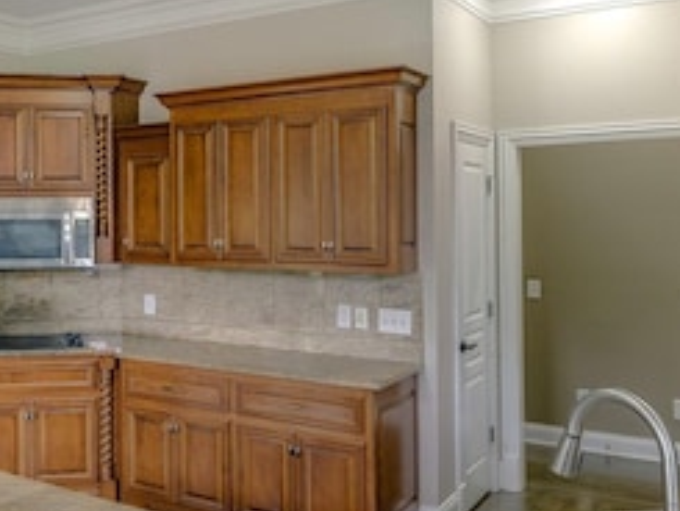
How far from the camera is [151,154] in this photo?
500cm

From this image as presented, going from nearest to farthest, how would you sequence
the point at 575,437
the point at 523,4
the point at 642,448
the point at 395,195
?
the point at 575,437 < the point at 395,195 < the point at 523,4 < the point at 642,448

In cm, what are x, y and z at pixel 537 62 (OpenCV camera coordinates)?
(106, -110, 534)

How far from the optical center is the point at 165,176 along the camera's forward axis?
494 centimetres

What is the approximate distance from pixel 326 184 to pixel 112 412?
1.71 meters

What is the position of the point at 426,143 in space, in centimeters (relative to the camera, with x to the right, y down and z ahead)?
(40, -57, 464)

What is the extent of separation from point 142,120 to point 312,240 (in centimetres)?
150

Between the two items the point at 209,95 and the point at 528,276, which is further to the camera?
the point at 528,276

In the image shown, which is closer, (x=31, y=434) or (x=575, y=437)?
(x=575, y=437)

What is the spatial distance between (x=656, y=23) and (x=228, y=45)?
7.33 ft

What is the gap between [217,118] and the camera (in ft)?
15.5

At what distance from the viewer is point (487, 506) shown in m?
5.41

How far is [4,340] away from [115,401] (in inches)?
32.4

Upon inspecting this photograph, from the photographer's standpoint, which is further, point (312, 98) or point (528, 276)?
point (528, 276)

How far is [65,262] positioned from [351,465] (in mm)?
1986

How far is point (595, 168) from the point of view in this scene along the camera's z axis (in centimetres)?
679

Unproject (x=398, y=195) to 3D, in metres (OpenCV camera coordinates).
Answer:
(0.25, -0.29, 4.41)

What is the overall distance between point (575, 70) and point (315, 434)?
2.51 m

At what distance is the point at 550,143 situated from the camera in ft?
17.5

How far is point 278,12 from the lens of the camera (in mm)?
4935

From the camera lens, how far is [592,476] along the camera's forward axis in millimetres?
6305

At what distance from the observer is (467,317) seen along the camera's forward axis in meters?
5.04

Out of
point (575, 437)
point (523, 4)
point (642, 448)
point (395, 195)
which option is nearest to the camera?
point (575, 437)
